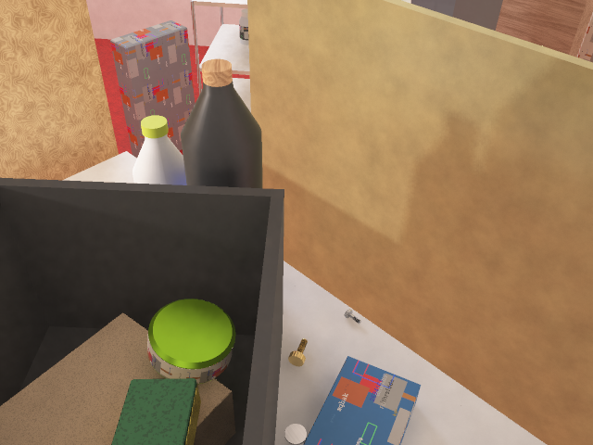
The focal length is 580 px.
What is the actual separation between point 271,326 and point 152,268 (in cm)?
24.2

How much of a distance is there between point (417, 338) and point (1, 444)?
84.3cm

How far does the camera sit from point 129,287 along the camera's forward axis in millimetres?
661

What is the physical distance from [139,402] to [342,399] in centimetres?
21.1

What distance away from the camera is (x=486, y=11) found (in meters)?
2.010

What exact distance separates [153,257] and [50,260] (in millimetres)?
116

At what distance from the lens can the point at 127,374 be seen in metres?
0.571

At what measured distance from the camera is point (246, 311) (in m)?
0.681

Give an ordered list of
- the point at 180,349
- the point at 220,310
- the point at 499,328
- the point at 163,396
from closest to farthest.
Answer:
the point at 163,396, the point at 180,349, the point at 220,310, the point at 499,328

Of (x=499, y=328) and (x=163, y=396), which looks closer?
(x=163, y=396)

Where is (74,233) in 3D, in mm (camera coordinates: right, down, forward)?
(-234, 11, 609)

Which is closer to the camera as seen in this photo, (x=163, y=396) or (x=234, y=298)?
(x=163, y=396)

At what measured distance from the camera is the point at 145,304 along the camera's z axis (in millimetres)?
679

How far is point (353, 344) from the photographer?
70.6 cm

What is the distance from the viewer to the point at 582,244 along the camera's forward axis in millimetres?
819

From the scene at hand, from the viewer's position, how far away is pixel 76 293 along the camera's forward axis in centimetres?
67.1

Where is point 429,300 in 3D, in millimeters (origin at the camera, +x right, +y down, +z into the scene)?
(254, 149, 1103)
